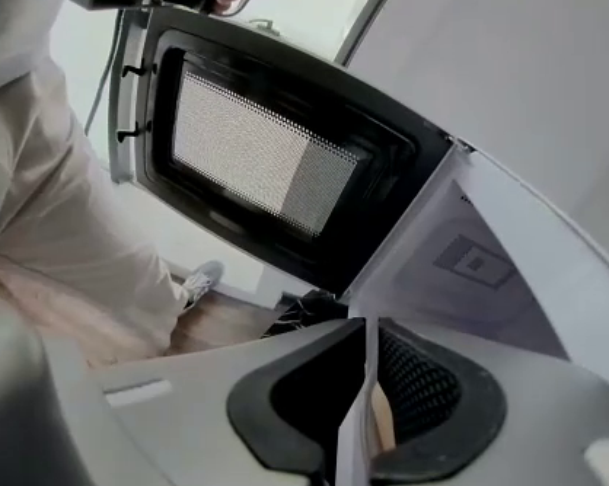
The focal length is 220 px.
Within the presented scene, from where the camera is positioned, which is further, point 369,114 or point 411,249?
point 411,249

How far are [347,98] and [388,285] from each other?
0.22 meters

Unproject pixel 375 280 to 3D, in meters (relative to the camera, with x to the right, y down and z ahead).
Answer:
(0.083, 0.047, 0.257)

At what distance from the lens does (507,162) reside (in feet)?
1.34

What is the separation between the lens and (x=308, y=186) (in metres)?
0.24

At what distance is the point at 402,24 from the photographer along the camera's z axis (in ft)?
0.93

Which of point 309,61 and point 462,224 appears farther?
point 462,224

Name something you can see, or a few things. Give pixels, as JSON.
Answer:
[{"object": "white housing", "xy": [528, 267]}, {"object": "food container", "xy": [354, 441]}]

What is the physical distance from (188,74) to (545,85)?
75.5 cm

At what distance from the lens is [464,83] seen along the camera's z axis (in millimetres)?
326

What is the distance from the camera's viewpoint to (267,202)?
27.0cm

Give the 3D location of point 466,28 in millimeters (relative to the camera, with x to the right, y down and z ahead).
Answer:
(307, -454, 245)

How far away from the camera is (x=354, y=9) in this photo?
0.54m

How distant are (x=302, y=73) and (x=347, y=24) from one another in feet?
2.65

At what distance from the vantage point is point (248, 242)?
30.4 cm

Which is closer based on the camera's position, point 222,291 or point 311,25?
point 311,25

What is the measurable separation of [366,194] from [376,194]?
11mm

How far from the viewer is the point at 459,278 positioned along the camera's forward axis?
0.843 feet
